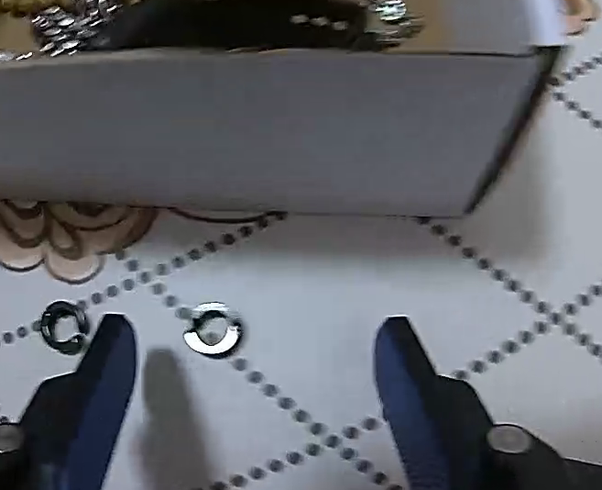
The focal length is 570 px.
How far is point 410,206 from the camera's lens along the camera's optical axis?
0.441 ft

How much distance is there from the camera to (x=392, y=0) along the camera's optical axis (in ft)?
0.52

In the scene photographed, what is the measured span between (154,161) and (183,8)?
0.144 ft

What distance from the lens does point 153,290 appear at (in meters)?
0.14

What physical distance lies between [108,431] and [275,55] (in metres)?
0.07

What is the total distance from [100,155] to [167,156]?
15 mm

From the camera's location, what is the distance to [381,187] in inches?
4.91

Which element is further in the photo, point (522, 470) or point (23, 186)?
point (23, 186)

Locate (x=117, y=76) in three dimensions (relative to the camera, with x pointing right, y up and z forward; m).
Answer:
(-0.029, 0.027, 0.085)

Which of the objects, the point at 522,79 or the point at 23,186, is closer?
the point at 522,79

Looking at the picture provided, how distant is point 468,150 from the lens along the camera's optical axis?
10.5 centimetres

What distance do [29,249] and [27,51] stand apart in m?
0.07

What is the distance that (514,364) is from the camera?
5.07 inches

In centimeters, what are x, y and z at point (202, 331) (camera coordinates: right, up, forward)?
(-2.4, -2.1, 13.7)

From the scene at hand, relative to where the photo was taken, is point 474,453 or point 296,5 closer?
point 474,453

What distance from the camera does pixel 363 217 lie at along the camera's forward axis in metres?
0.14

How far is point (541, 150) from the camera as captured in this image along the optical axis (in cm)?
14.5

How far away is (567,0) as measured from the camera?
15.9 centimetres

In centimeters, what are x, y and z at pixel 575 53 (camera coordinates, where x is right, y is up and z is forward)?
(8.6, 5.6, 15.3)

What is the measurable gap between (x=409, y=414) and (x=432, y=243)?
54 mm

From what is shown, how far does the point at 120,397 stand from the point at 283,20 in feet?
0.35
